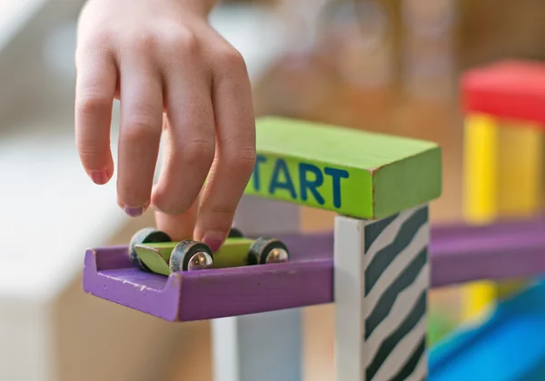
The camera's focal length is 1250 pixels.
Query: Judging by the image, how wide do you think the black wheel at 191,256 is?
Result: 12 mm.
Query: At what distance from the camera does the green wooden sign block at 343,168 appear?
Result: 377 mm.
